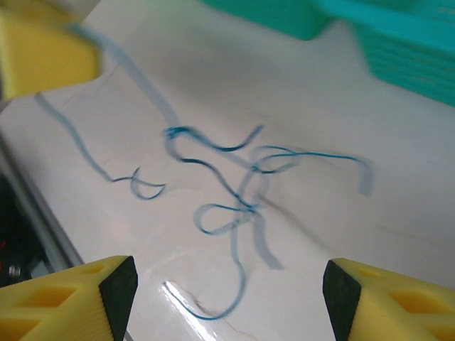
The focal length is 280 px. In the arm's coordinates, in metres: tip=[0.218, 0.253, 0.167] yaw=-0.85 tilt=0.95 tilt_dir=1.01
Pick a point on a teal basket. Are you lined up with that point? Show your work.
Teal basket: pixel (296, 18)
Spot straight below the gripper: (297, 286)
Offset right in the image: about 0.028 m
Offset up in the image: about 0.244 m
Image right, in the arm's axes = (cos(yaw), sin(yaw)) = (cos(-0.85), sin(-0.85)) = (0.660, -0.751)
Image up, in the arm's axes = (-sin(yaw), cos(yaw)) = (0.751, 0.660)
Move = offset right * image right + offset up * image up = 0.028 * (0.660, -0.751) + 0.244 * (0.751, 0.660) = (0.202, 0.140) m
New position = tip + move = (0.218, 0.253) + (0.202, 0.140) = (0.420, 0.393) m
Length of the move = sqrt(0.202^2 + 0.140^2) = 0.246 m
Lined up (within 0.02 m)? 0.246 >= 0.02, so no
